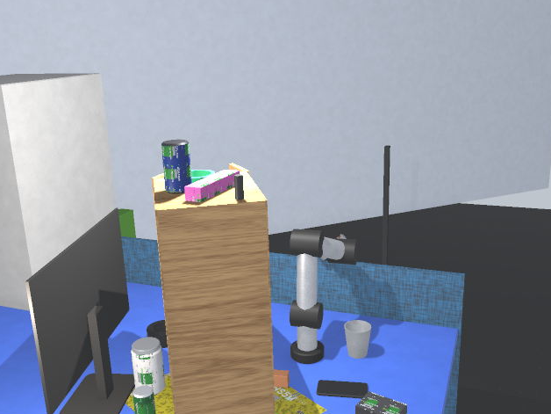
[INFO] measured depth of the box at pixel (210, 185): 137 cm
[INFO] the jar at pixel (148, 364) depth: 169 cm
[INFO] distance from the jar at pixel (148, 364) to the box at pixel (210, 185): 63 cm
[INFO] the point at (135, 298) ↔ the block at pixel (281, 378) distance: 88 cm
[INFO] the block at pixel (281, 378) depth estimate: 174 cm
[INFO] distance between the monitor at pixel (82, 323) and the point at (261, 230): 61 cm
